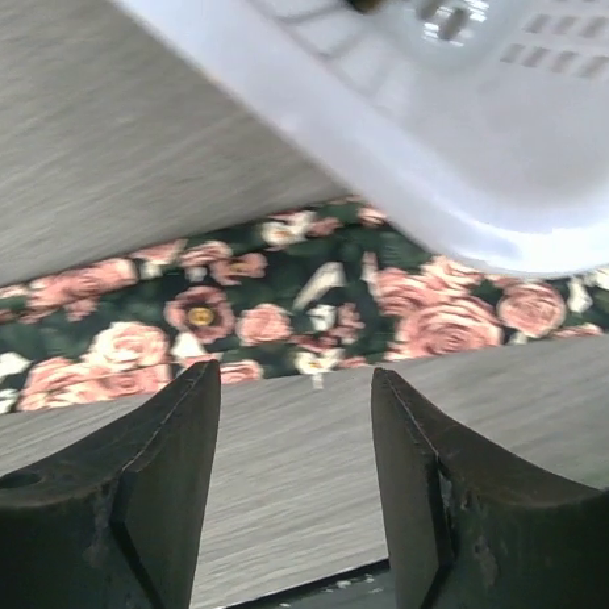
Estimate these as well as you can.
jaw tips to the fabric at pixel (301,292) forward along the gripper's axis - 5.9cm
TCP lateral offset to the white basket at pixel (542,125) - right by 5.8cm
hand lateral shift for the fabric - right by 0.2cm
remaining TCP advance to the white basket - 3.4cm
